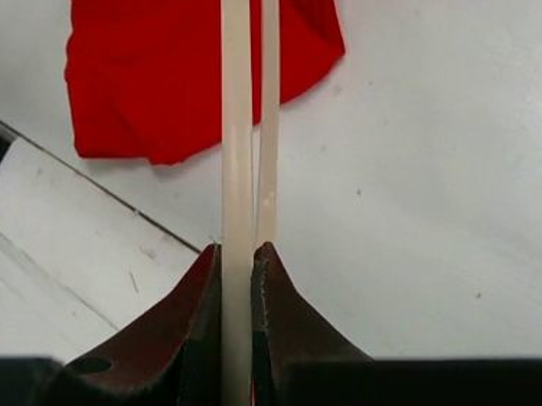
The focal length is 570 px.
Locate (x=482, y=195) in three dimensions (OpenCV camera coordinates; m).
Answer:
(0.141, -0.006, 0.383)

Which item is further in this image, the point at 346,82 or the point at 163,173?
the point at 163,173

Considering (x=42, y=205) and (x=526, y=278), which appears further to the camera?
(x=42, y=205)

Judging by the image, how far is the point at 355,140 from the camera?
16.57 inches

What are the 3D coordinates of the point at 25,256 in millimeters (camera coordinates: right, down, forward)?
(-229, 50, 528)

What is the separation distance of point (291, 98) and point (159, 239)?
15.9 centimetres

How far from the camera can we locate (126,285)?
0.48 metres

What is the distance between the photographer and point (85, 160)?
0.51 metres

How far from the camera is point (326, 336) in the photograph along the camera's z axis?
8.7cm

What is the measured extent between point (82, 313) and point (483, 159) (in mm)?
347

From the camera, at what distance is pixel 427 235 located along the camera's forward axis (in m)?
0.39

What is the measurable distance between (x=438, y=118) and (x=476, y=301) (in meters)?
0.13

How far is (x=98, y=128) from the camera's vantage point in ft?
1.54

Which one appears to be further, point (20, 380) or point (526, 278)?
point (526, 278)

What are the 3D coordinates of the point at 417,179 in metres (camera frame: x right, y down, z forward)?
(0.102, -0.017, 0.400)

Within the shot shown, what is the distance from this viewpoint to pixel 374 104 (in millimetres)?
420

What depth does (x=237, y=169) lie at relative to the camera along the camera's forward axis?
129mm

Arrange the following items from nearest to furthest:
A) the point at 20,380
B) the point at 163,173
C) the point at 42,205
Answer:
the point at 20,380 → the point at 163,173 → the point at 42,205

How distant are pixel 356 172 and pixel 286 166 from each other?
5.6 centimetres

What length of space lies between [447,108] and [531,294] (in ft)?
0.44

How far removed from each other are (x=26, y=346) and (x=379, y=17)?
1.360ft

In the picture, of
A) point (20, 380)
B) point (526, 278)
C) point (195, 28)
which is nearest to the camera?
point (20, 380)

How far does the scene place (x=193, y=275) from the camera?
4.58 inches
